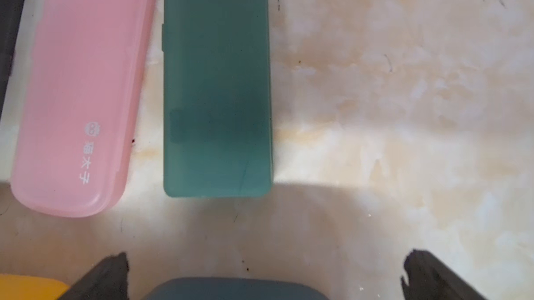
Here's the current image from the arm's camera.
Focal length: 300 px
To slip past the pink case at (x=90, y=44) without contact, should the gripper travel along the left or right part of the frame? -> Right
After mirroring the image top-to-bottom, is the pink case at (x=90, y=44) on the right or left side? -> Left
